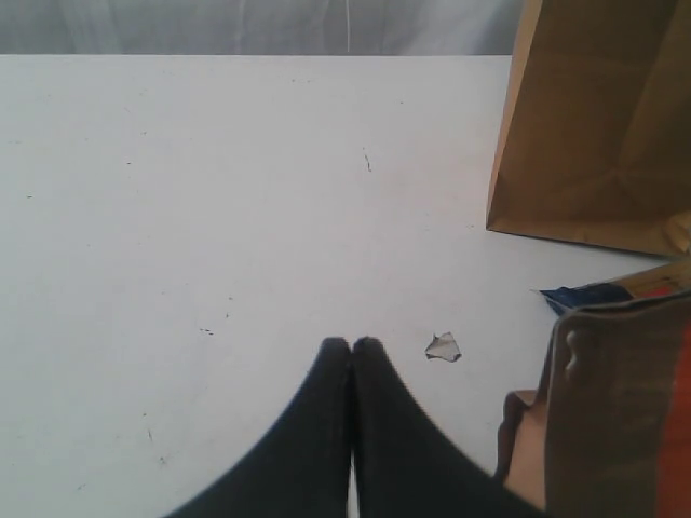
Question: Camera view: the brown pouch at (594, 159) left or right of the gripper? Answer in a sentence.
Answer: For alignment with the brown pouch at (594, 159), the direction of travel is right.

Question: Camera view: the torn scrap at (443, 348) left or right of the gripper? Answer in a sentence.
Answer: For alignment with the torn scrap at (443, 348), the direction of travel is right.

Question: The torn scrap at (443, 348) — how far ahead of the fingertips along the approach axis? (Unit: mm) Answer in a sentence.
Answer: The axial distance from the jaws to the torn scrap at (443, 348) is 179 millimetres.

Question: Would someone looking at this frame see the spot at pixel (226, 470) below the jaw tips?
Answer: Yes.

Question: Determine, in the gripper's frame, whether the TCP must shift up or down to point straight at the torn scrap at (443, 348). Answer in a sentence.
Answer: For pointing at the torn scrap at (443, 348), the required vertical shift in the gripper's own frame is down.

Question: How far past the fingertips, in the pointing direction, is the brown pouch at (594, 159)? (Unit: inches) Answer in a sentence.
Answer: In the pointing direction, the distance still to close between the jaws and the brown pouch at (594, 159) is 10.2 inches.

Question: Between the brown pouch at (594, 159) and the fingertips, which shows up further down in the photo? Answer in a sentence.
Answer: The fingertips are further down in the photo.

